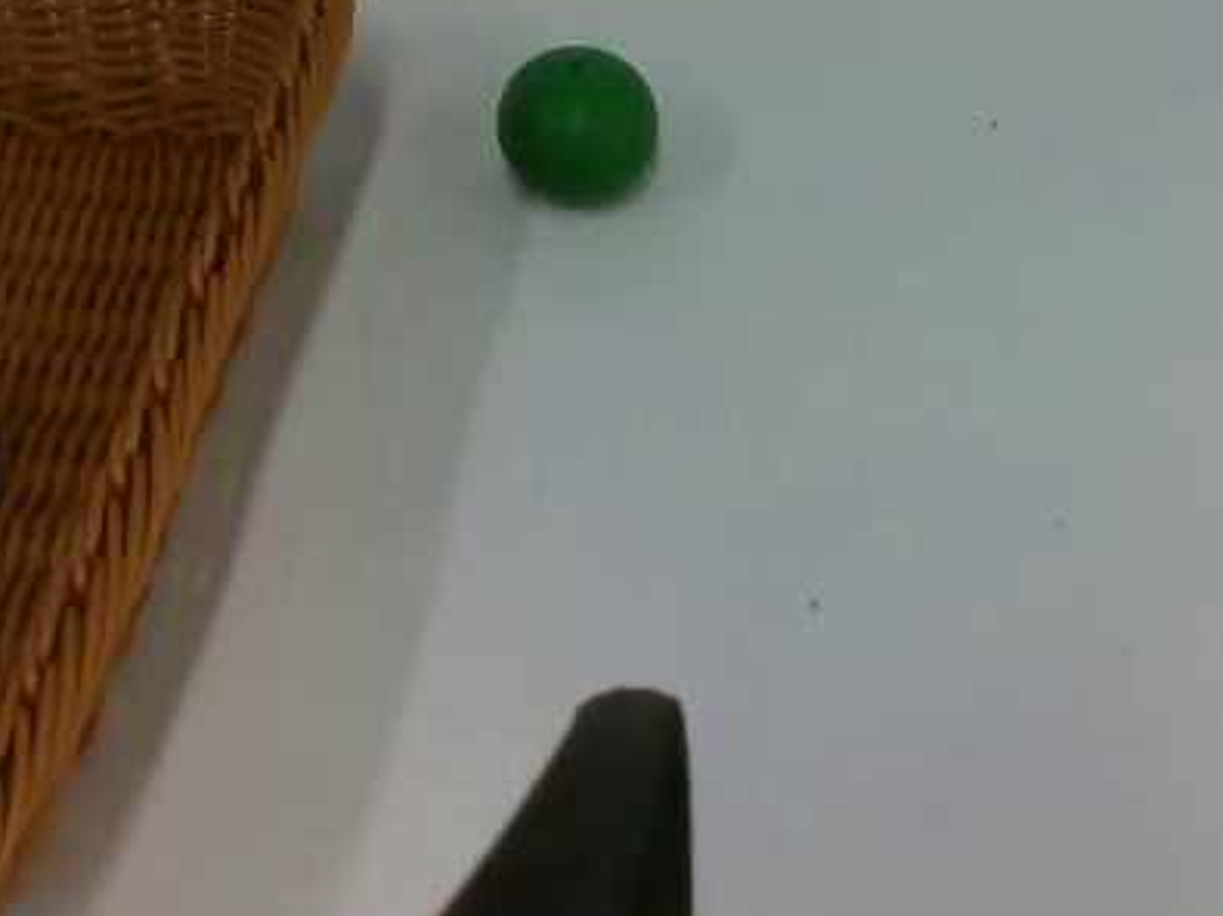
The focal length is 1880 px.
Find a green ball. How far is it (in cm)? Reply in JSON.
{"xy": [577, 112], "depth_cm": 49.0}
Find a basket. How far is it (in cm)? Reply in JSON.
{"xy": [54, 106], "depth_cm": 53.7}
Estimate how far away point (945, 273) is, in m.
0.495
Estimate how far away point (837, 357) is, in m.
0.477
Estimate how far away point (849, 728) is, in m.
0.408
